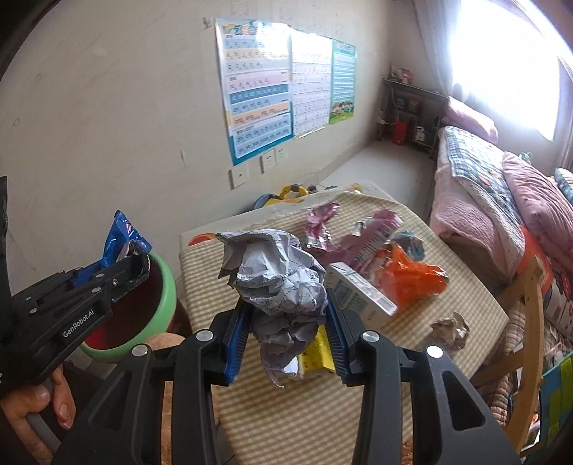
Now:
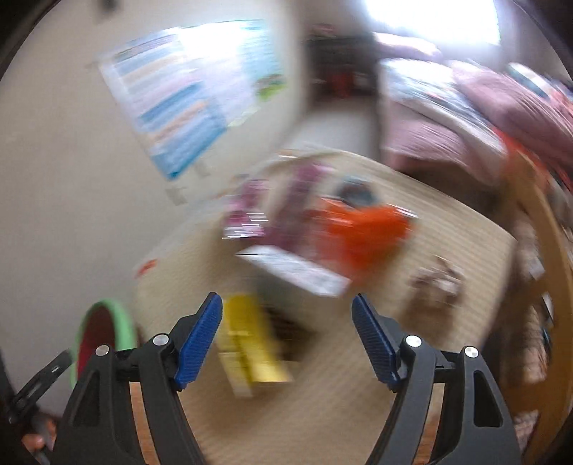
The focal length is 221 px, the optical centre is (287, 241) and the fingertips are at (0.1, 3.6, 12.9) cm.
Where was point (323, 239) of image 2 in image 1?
[383, 273]
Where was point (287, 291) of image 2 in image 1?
[364, 305]
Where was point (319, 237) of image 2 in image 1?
[381, 271]
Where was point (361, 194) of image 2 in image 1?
[416, 250]
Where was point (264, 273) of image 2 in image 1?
[346, 286]
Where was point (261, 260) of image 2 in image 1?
[344, 275]
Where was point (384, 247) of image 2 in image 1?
[422, 294]
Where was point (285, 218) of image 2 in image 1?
[360, 246]
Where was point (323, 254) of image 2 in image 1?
[379, 285]
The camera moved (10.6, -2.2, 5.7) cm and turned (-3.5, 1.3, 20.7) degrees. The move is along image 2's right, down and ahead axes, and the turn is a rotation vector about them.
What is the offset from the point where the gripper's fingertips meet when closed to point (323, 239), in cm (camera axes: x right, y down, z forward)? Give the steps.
In image 1: (383, 273)
Lens distortion: too large to triangulate
Estimated depth ≈ 27.0 cm
Right of the camera = (x - centre x) * depth / focal length = (323 - 287) * 27.0 / 221 = 4.4 cm
Down from the camera = (y - centre y) * depth / focal length = (239 - 241) * 27.0 / 221 = -0.2 cm
From the fingertips = (right, down, depth) - fingertips = (4.4, -0.2, 27.0) - (0.1, 3.6, 12.9) = (4.3, -3.8, 14.1) cm
Between the fingers? no
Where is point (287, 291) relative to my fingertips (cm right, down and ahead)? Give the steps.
In image 1: (364, 305)
Lens distortion: too large to triangulate
Estimated depth ≈ 21.3 cm
Right of the camera ≈ 0.0 cm
Down from the camera ≈ 5.0 cm
From the fingertips = (right, down, depth) - fingertips = (0.0, 5.0, 21.3) - (0.1, 3.6, 12.9) = (-0.1, 1.4, 8.4) cm
Between the fingers? no
